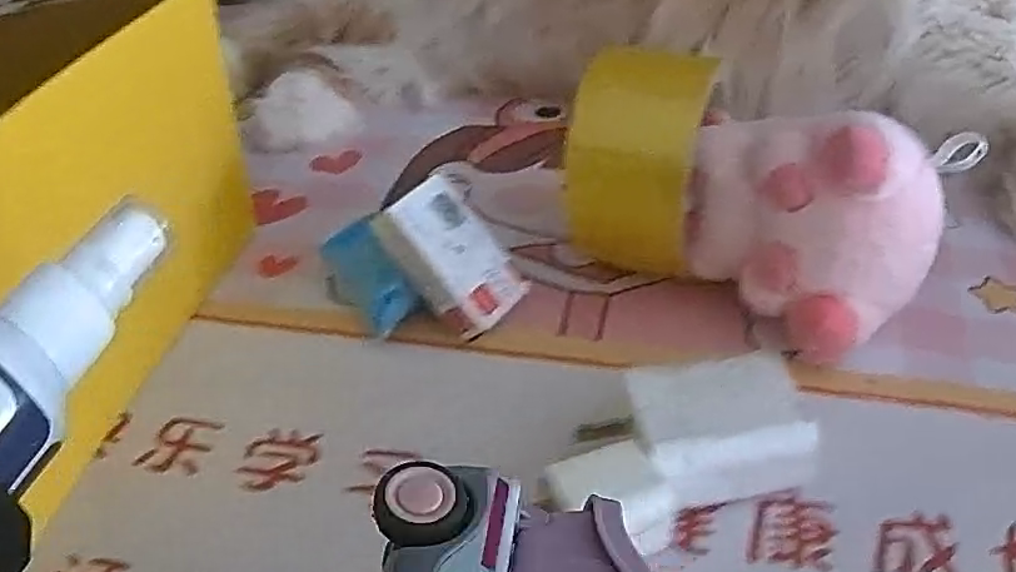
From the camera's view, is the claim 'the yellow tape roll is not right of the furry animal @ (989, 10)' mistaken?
no
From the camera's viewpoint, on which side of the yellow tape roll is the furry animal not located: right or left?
left
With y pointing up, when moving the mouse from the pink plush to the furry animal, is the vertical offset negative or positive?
positive
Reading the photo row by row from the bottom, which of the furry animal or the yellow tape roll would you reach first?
the yellow tape roll
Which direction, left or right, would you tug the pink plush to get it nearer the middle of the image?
left
